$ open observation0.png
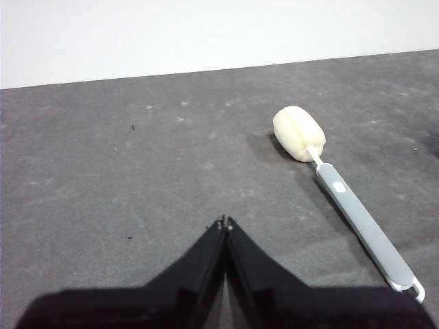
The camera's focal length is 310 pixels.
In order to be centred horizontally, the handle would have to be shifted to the left.
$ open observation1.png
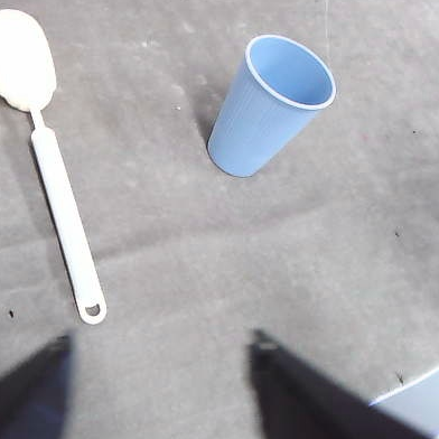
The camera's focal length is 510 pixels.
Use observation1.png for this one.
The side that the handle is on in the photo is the left.
